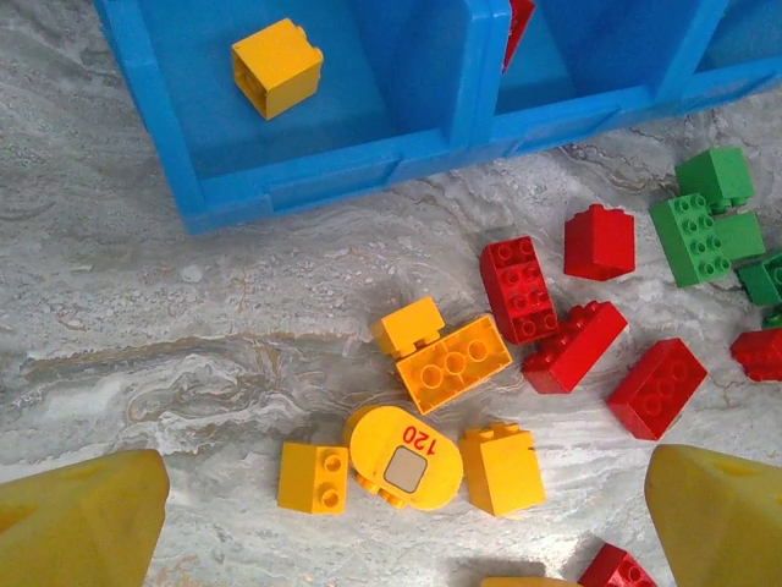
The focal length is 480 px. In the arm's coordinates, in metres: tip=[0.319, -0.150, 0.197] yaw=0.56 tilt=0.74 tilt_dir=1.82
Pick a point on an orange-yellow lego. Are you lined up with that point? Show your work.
Orange-yellow lego: pixel (452, 366)
Going straight down, the gripper lands at: (313, 437)
Offset right in the picture ≈ 0.076 m
Offset up in the picture ≈ 0.040 m
Picture right, in the arm's axes = (cos(yaw), sin(yaw)) = (cos(0.56), sin(0.56)) = (0.847, 0.531)
Picture up, in the arm's axes = (-sin(yaw), cos(yaw)) = (-0.531, 0.847)
Move = offset right * picture right + offset up * picture up = 0.076 * (0.847, 0.531) + 0.040 * (-0.531, 0.847) = (0.043, 0.074) m
Goal = tip + move = (0.319, -0.150) + (0.043, 0.074) = (0.362, -0.076) m
Distance to move = sqrt(0.043^2 + 0.074^2) = 0.086 m
Lined up (within 0.02 m)? 0.086 >= 0.02, so no
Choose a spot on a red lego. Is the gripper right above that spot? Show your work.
Red lego: pixel (661, 384)
Going straight down, the gripper lands at: (313, 437)
Offset right in the picture ≈ 0.218 m
Offset up in the picture ≈ 0.032 m
Picture right, in the arm's axes = (cos(yaw), sin(yaw)) = (cos(0.56), sin(0.56)) = (0.847, 0.531)
Picture up, in the arm's axes = (-sin(yaw), cos(yaw)) = (-0.531, 0.847)
Move = offset right * picture right + offset up * picture up = 0.218 * (0.847, 0.531) + 0.032 * (-0.531, 0.847) = (0.168, 0.143) m
Goal = tip + move = (0.319, -0.150) + (0.168, 0.143) = (0.487, -0.007) m
Distance to move = sqrt(0.168^2 + 0.143^2) = 0.221 m
Lined up (within 0.02 m)? 0.221 >= 0.02, so no
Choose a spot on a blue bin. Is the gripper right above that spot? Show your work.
Blue bin: pixel (417, 100)
Going straight down, the gripper lands at: (313, 437)
Offset right in the picture ≈ 0.043 m
Offset up in the picture ≈ 0.184 m
Picture right, in the arm's axes = (cos(yaw), sin(yaw)) = (cos(0.56), sin(0.56)) = (0.847, 0.531)
Picture up, in the arm's axes = (-sin(yaw), cos(yaw)) = (-0.531, 0.847)
Move = offset right * picture right + offset up * picture up = 0.043 * (0.847, 0.531) + 0.184 * (-0.531, 0.847) = (-0.061, 0.179) m
Goal = tip + move = (0.319, -0.150) + (-0.061, 0.179) = (0.258, 0.029) m
Distance to move = sqrt((-0.061)^2 + 0.179^2) = 0.189 m
Lined up (within 0.02 m)? 0.189 >= 0.02, so no
